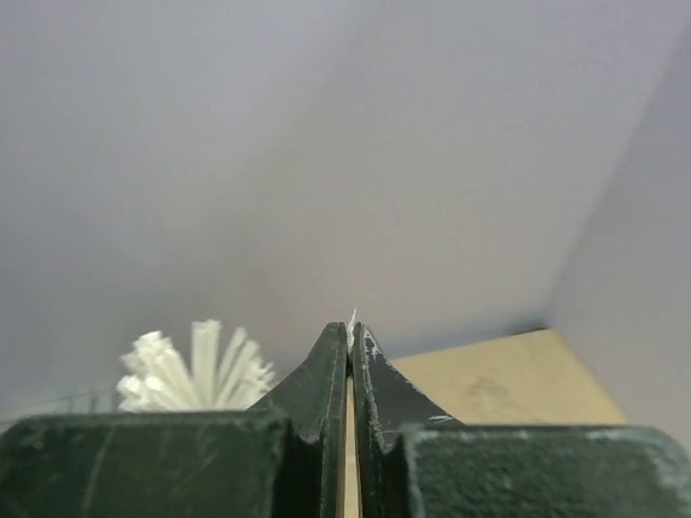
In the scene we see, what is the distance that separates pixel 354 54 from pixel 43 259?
42.2 cm

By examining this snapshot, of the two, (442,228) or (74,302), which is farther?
(442,228)

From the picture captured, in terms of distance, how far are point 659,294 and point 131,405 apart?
69.5 cm

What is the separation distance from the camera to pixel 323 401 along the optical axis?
0.084 meters

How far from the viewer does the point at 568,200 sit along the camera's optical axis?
742 millimetres

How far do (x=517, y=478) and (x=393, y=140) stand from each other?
58.1 cm

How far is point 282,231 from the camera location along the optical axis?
62.1 cm

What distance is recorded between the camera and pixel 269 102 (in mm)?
514

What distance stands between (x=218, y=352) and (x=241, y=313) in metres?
0.120

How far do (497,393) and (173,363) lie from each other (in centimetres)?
51.8

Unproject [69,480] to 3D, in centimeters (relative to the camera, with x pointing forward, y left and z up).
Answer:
(3.1, 1.8, -1.5)

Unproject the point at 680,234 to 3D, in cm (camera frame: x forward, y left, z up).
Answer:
(62.4, -45.2, 3.3)

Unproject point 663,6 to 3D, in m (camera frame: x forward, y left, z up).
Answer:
(0.580, -0.392, 0.310)

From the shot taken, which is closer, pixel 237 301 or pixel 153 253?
pixel 153 253

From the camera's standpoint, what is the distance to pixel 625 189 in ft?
2.303

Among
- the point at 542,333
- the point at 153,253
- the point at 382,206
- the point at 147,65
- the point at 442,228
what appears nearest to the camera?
the point at 147,65

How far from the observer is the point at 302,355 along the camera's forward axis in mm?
777

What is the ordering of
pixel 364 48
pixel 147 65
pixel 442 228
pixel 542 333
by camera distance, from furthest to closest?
pixel 542 333, pixel 442 228, pixel 364 48, pixel 147 65

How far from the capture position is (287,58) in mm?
491

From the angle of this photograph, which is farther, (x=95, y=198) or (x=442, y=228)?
(x=442, y=228)

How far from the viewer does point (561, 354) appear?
84.2cm

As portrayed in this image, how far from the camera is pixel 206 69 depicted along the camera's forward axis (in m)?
0.477
